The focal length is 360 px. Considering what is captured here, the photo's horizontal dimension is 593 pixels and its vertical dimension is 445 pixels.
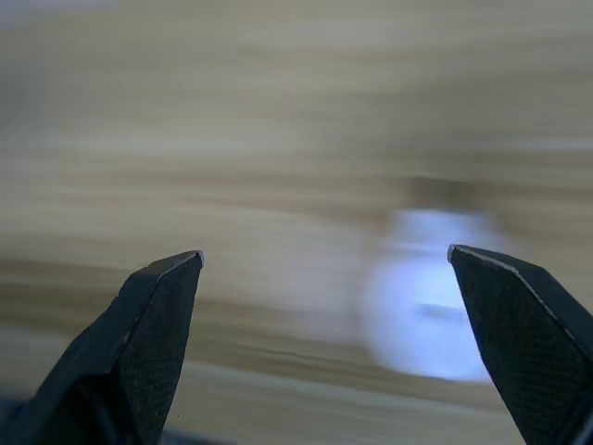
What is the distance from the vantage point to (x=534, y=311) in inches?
2.71

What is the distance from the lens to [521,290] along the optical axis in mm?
73

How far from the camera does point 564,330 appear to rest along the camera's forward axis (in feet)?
0.202

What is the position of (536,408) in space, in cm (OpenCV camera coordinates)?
(4.5, 3.5, 6.8)

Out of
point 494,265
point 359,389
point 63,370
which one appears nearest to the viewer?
point 63,370

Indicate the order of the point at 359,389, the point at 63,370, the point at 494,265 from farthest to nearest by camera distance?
the point at 359,389 → the point at 494,265 → the point at 63,370

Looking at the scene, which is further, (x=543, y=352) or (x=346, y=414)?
(x=346, y=414)

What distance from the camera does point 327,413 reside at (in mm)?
201

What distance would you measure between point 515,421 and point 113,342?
0.265ft

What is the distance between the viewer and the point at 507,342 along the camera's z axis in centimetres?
7.7

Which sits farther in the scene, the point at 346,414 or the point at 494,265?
the point at 346,414

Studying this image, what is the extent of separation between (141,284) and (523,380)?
0.080m

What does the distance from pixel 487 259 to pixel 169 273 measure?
0.245 feet

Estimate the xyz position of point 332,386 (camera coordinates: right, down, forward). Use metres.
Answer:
(0.019, 0.089, 0.197)

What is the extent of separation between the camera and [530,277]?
0.074 meters

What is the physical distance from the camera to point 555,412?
0.209 ft

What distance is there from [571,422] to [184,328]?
0.080m

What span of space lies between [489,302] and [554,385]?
24 mm

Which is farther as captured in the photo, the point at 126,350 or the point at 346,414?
the point at 346,414

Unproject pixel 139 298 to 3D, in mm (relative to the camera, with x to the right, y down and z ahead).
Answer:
(-31, 15, 70)

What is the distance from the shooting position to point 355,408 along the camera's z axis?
0.194m

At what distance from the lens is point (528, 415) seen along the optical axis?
0.232 feet

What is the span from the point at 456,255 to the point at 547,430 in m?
0.049
